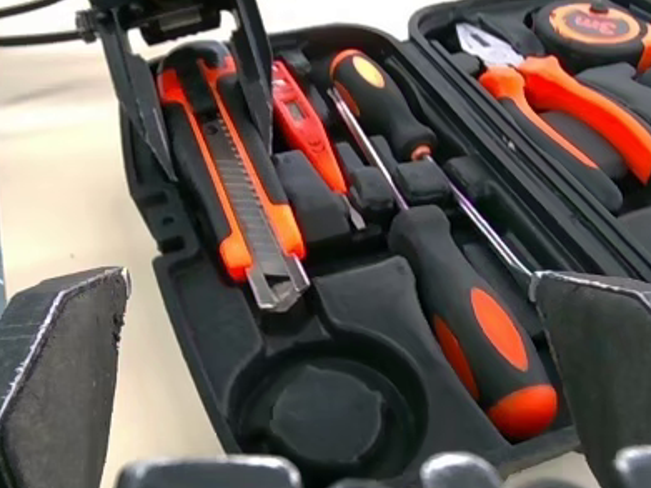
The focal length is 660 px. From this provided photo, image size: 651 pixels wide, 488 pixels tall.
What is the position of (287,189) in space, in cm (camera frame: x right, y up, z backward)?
(-1.5, 2.2, -25.9)

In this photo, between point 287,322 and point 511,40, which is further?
point 511,40

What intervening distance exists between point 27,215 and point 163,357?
0.102m

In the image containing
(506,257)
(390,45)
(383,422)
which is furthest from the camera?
(390,45)

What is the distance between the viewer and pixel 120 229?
0.274 metres

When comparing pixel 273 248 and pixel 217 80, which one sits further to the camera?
pixel 217 80

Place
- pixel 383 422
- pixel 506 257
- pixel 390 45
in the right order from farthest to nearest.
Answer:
pixel 390 45 > pixel 506 257 > pixel 383 422

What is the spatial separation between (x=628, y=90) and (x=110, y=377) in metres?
0.285

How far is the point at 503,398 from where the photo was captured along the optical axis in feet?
0.629

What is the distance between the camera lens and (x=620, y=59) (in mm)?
334

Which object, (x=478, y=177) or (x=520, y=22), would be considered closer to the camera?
(x=478, y=177)

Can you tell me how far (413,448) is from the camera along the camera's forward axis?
7.16 inches

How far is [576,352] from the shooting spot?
0.092 metres

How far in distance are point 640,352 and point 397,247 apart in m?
0.166

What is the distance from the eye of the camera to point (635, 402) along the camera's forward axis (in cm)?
7.7

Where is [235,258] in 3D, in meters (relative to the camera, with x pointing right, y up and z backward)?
(-0.030, -0.005, -0.223)

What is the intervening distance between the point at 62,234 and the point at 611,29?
0.286 m

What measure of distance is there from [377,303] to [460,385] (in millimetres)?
39

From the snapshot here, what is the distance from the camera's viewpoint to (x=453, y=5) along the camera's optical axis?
364 millimetres

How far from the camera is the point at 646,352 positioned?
0.074 metres

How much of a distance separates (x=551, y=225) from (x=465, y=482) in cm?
20.7

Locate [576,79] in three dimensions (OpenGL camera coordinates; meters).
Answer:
(0.118, 0.077, -0.318)

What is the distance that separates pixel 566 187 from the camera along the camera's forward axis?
0.830 ft
